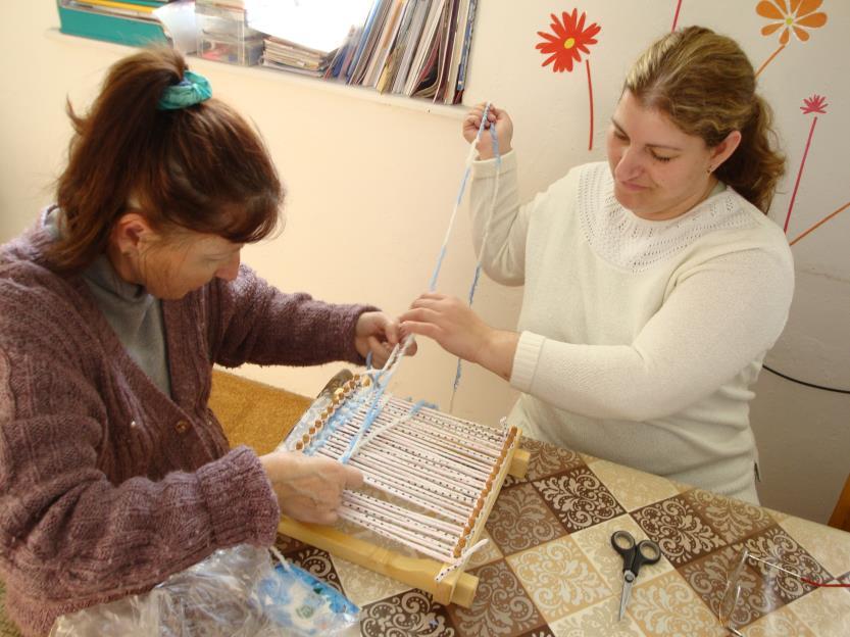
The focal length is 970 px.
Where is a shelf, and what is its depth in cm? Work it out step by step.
Position in the image: (284, 80)
Opposite edges: (45, 34), (464, 113)
Size in the image = √((464 - 45)² + (113 - 34)²) = 426 px
True size ≈ 94.5 cm
Distance from the camera = focal length · true size / size in the image = 970 · 94.5 / 426 = 215.2 cm
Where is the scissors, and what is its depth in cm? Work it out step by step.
Position in the image: (633, 560)
Opposite edges: (620, 620), (634, 538)
Size in the image = √((634 - 620)² + (620 - 538)²) = 83 px
True size ≈ 11.4 cm
Distance from the camera = focal length · true size / size in the image = 970 · 11.4 / 83 = 133.2 cm
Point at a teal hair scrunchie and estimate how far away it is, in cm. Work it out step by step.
Position in the image: (185, 92)
Opposite edges: (156, 106), (208, 82)
Size in the image = √((208 - 156)² + (106 - 82)²) = 57 px
True size ≈ 7.1 cm
Distance from the camera = focal length · true size / size in the image = 970 · 7.1 / 57 = 120.8 cm
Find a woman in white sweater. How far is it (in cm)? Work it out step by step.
Position in the image: (638, 272)
Opposite edges: (605, 455), (691, 27)
Size in the image = √((691 - 605)² + (455 - 27)²) = 437 px
True size ≈ 70.9 cm
Distance from the camera = focal length · true size / size in the image = 970 · 70.9 / 437 = 157.4 cm
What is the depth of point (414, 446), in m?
1.426
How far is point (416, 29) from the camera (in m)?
2.030
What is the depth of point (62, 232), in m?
1.238
